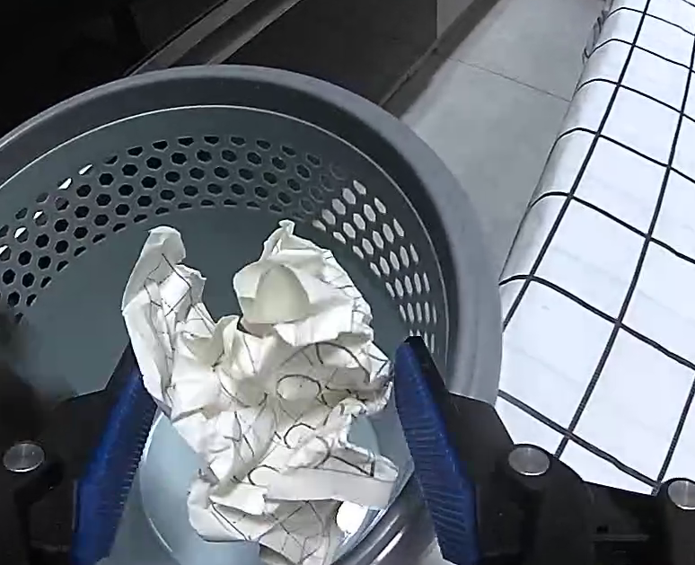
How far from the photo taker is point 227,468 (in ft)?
0.387

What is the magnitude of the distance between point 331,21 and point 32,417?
0.499m

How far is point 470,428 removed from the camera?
0.305 feet

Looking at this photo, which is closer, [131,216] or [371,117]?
[371,117]

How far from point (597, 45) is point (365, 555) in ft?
1.015

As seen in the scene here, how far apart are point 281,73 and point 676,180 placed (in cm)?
19.4

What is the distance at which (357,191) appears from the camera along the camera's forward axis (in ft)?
0.820

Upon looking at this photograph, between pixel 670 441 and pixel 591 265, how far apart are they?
75 mm

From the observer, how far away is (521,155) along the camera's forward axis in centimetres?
81.8

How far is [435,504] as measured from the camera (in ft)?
0.299

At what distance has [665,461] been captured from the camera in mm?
160

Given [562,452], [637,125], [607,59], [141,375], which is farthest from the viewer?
[607,59]

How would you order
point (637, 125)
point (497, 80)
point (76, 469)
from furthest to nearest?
1. point (497, 80)
2. point (637, 125)
3. point (76, 469)

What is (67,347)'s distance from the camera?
29.6 cm

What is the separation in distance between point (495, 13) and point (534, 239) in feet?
3.276

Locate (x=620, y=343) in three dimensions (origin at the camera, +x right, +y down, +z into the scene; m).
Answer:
(0.100, 0.024, 0.184)

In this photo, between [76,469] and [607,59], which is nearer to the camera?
[76,469]

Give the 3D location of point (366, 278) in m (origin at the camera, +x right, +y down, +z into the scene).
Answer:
(0.010, -0.002, 0.290)

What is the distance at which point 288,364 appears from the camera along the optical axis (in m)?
0.121

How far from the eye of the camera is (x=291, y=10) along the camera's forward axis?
49.6 centimetres

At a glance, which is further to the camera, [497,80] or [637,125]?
[497,80]

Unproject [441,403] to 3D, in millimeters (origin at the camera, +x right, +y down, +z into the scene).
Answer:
(18, 23, 101)

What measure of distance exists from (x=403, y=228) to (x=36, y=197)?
0.633 ft
